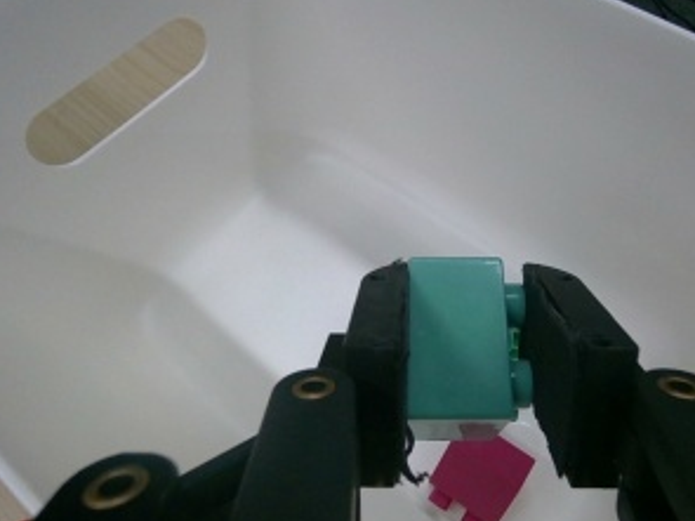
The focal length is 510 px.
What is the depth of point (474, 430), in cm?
9.3
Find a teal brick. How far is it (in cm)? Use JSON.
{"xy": [460, 347], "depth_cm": 9.5}
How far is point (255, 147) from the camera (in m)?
0.279
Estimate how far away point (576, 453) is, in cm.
7.7
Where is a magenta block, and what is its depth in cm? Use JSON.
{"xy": [481, 482], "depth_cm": 20.4}
